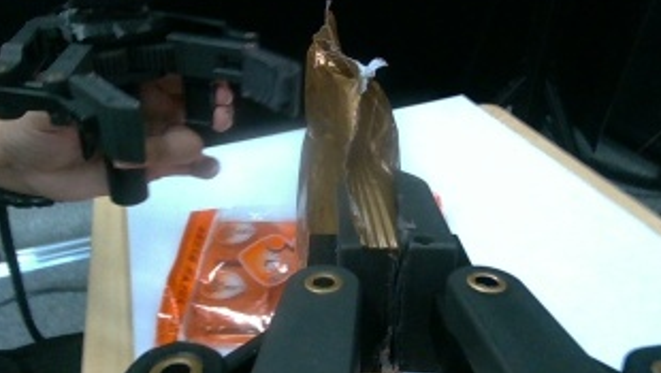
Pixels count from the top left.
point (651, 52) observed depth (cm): 130.7
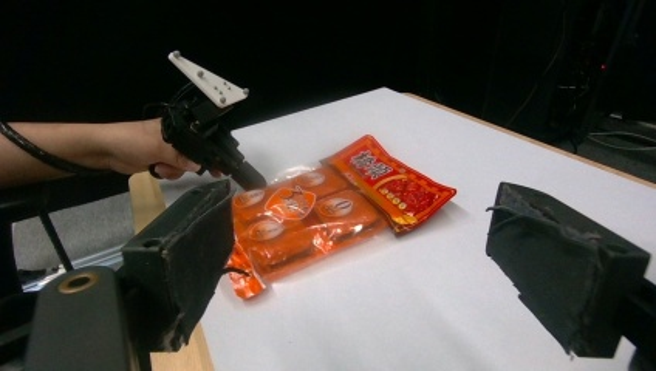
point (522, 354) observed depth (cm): 24.3
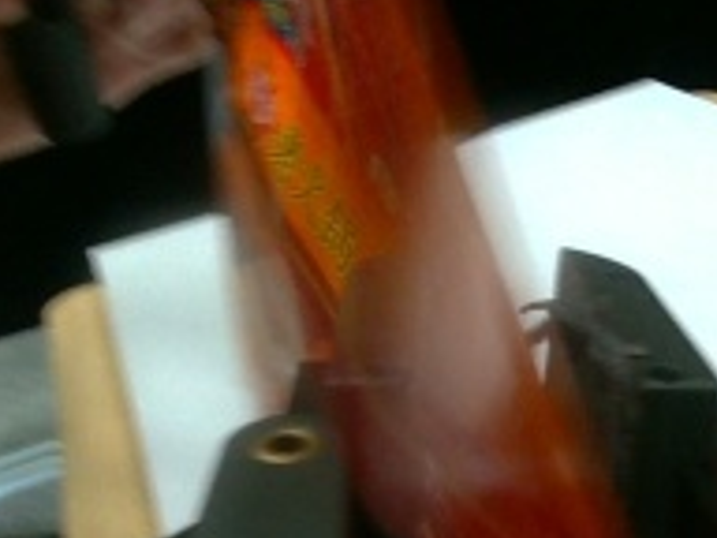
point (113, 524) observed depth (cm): 37.8
